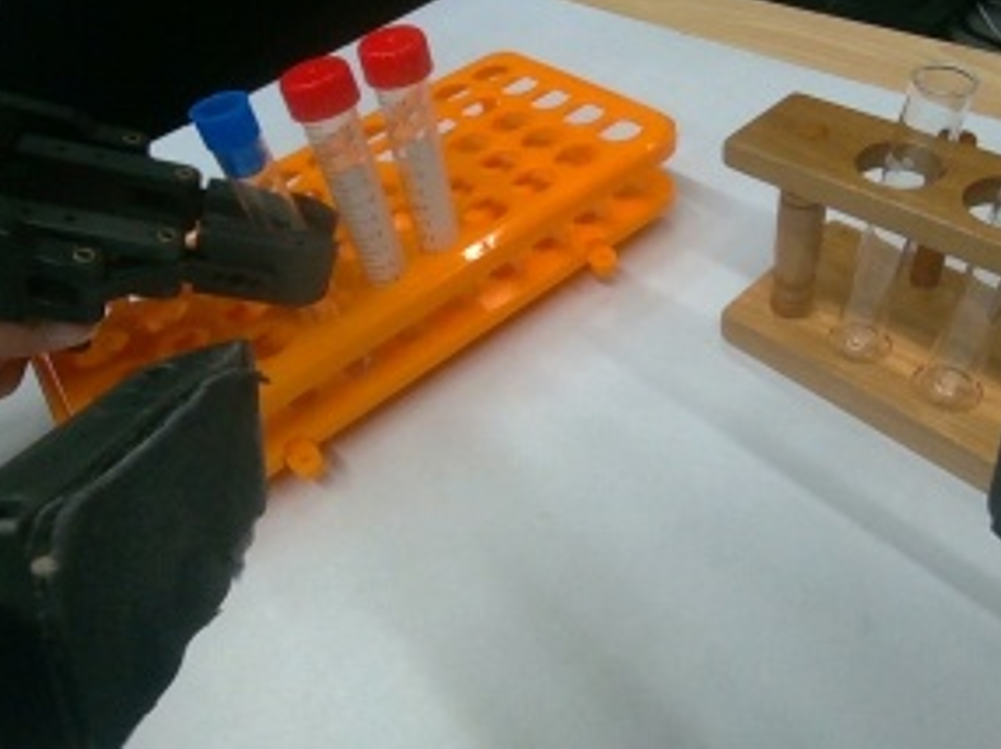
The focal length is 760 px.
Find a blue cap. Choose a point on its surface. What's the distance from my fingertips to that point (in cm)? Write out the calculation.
Where the fingertips would meet: pixel (608, 372), depth ≈ 11.2 cm
Blue cap: pixel (222, 113), depth ≈ 20.0 cm
Forward = object depth - fingertip depth = 20.0 - 11.2 = 8.8 cm
Right of the fingertips ≈ -9.5 cm
Down from the fingertips ≈ -6.3 cm
Straight-line distance = sqrt(forward^2 + right^2 + down^2) = sqrt(8.8^2 + (-9.5)^2 + (-6.3)^2) = 14.4 cm
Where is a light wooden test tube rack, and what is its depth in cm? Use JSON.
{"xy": [810, 145], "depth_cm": 21.3}
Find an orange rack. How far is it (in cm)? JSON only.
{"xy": [558, 145], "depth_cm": 30.5}
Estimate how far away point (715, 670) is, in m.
0.20
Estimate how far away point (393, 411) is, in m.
0.28
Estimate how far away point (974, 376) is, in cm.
22.5
